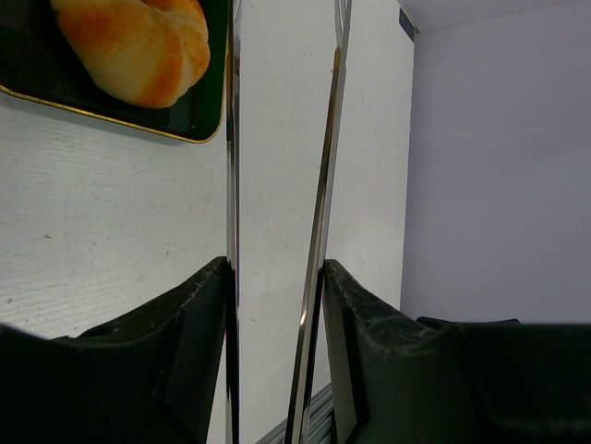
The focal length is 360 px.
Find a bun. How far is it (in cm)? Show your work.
Pixel: (142, 50)
Endpoints: (77, 54), (210, 54)
Size in pixels = 210 - 77 = 133 px
Actual size ≈ 9.1 cm
Distance = focal length * actual size / size in pixels = 360 * 9.1 / 133 = 24.6 cm
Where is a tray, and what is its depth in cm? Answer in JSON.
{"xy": [42, 71], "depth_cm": 22.0}
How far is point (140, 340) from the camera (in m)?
0.066
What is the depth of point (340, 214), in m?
0.573
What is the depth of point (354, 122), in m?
0.590
